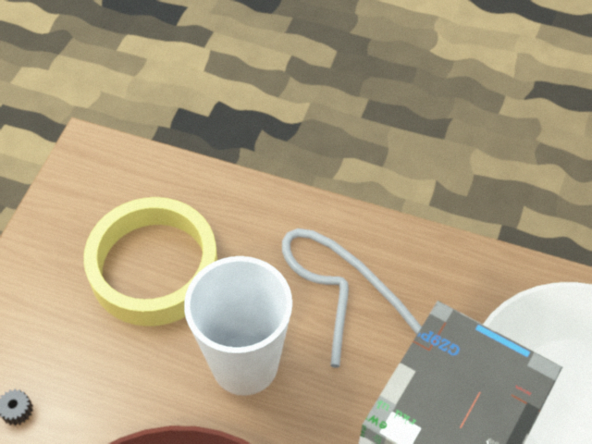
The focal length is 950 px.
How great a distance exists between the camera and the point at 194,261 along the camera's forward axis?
70.2 centimetres

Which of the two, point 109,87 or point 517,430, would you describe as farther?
point 109,87

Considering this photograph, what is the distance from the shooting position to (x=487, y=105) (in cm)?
181.8

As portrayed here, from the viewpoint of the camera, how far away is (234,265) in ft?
1.963

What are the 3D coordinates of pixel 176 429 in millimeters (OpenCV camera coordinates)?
(-73, 127, 579)

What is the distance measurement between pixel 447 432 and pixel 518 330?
9.91 inches

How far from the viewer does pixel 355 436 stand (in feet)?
2.071

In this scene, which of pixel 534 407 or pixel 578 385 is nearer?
pixel 534 407

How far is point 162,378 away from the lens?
0.652m

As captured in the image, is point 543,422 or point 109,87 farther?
point 109,87

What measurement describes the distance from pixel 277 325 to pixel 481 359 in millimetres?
209

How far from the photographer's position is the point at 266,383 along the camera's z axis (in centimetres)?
64.1

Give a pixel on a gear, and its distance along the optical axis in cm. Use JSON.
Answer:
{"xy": [18, 412], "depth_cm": 62.7}

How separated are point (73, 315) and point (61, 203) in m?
0.099

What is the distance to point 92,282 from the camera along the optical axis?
665mm

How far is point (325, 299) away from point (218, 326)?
86 millimetres

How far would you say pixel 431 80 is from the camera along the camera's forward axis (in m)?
1.850

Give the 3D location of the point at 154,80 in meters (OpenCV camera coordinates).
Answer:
(-0.277, -0.277, 1.850)
